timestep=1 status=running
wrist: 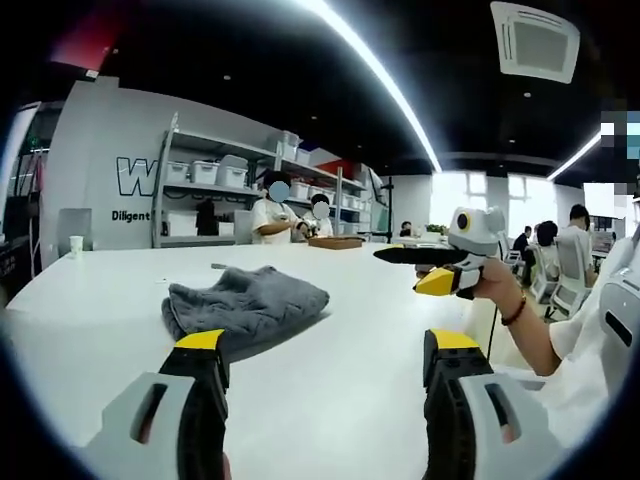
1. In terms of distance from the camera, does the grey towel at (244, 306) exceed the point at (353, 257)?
no
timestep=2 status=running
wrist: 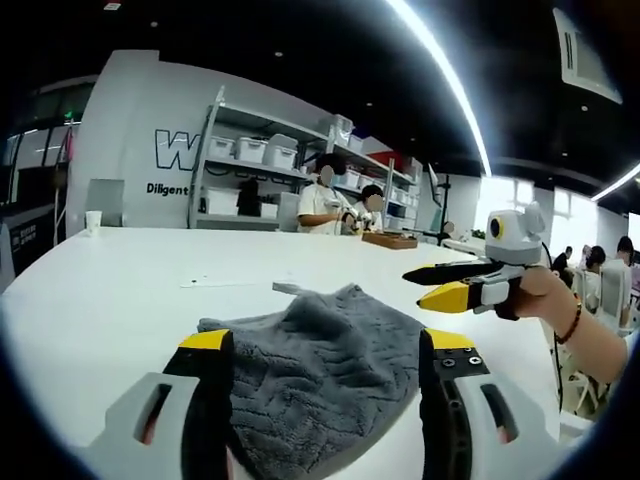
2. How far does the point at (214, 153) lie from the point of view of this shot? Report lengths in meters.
1.787 metres
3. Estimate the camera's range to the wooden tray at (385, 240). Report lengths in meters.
1.180 metres
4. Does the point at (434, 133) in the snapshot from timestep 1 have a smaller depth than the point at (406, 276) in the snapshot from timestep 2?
no
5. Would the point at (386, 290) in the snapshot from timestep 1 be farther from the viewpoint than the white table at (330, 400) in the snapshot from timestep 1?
yes
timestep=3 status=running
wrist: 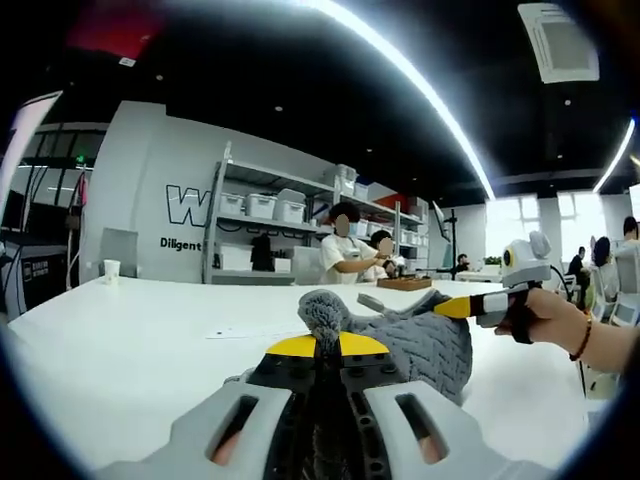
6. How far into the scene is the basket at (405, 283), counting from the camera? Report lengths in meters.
1.129 metres
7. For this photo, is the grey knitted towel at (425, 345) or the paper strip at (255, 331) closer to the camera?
the grey knitted towel
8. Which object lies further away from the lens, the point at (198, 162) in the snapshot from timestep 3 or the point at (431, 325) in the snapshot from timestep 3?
the point at (198, 162) in the snapshot from timestep 3
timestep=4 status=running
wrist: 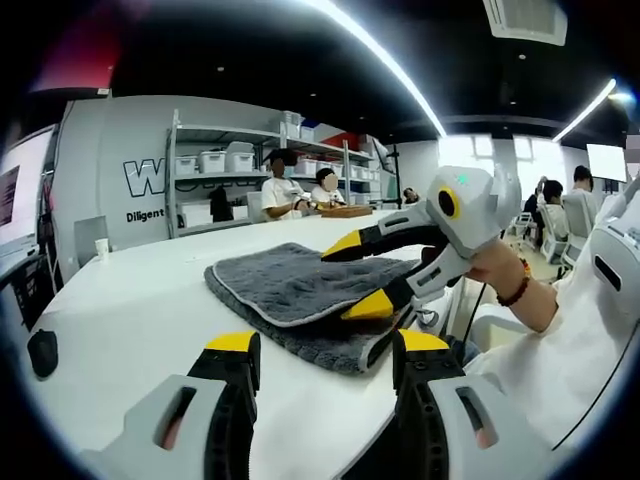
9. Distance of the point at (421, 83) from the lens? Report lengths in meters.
2.609 metres
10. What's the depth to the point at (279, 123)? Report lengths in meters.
2.707 metres
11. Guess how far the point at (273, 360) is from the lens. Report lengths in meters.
0.168 metres
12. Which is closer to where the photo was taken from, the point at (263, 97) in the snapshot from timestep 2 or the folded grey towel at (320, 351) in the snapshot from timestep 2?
the folded grey towel at (320, 351) in the snapshot from timestep 2
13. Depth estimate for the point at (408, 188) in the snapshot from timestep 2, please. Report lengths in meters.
4.466 metres
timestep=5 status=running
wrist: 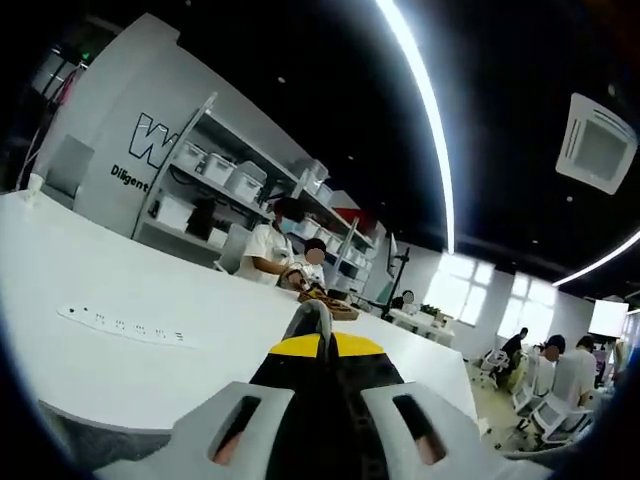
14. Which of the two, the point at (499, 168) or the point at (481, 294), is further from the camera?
the point at (481, 294)
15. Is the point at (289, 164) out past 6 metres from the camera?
no
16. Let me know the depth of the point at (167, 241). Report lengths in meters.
1.974 metres
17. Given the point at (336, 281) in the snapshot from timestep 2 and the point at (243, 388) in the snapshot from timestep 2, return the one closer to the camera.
the point at (243, 388) in the snapshot from timestep 2
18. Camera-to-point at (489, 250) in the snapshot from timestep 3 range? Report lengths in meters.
4.048 metres
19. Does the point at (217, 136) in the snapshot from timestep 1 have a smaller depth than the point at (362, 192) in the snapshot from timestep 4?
yes
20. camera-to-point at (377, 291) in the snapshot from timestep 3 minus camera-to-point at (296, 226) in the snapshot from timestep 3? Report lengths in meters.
-1.226 metres
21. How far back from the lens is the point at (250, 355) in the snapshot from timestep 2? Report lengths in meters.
0.140 metres
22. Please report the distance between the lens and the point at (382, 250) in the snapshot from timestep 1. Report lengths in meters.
0.309 metres
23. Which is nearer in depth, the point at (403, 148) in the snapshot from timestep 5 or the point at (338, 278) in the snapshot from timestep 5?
the point at (403, 148) in the snapshot from timestep 5
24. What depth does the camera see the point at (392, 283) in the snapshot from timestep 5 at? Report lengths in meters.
1.980 metres
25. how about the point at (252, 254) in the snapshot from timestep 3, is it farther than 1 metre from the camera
yes
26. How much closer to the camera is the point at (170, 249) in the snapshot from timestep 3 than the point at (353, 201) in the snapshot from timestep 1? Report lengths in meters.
2.419 metres
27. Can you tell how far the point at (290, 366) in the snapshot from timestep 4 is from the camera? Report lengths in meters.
0.161 metres
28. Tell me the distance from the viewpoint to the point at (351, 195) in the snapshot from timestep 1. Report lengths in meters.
4.410 metres
